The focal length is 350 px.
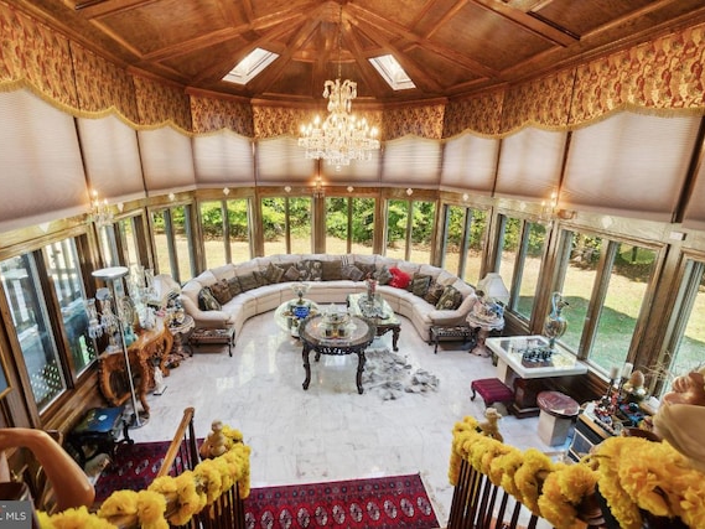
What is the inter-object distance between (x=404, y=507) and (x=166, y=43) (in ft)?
21.4

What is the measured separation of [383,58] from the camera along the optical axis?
6969 millimetres

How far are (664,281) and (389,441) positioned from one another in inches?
140

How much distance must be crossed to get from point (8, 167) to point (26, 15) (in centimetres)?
158

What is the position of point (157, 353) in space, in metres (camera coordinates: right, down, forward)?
(-2.85, 1.30, 5.00)

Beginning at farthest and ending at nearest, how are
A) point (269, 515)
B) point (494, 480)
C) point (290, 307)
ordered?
point (290, 307) > point (269, 515) > point (494, 480)

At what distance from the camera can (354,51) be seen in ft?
20.6

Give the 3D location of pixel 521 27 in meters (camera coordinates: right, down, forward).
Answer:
(2.08, -2.94, 4.39)

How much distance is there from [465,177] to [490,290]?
2.79 meters

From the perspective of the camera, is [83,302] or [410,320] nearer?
[83,302]

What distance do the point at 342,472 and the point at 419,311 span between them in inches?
146

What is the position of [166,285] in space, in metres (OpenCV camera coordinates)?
(-2.90, 0.33, 5.32)

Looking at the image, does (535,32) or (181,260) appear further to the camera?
(181,260)

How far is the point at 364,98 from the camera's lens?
811cm

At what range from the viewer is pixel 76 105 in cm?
416

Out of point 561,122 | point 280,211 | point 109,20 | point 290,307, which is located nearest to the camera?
point 109,20

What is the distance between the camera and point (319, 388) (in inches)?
209

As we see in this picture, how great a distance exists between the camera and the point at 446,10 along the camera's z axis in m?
4.41

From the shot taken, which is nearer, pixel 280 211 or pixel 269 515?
pixel 269 515

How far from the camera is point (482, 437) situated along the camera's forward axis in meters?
2.14

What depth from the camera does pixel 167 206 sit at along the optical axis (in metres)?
6.53

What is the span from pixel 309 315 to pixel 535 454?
4919mm

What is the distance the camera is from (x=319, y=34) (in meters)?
5.87
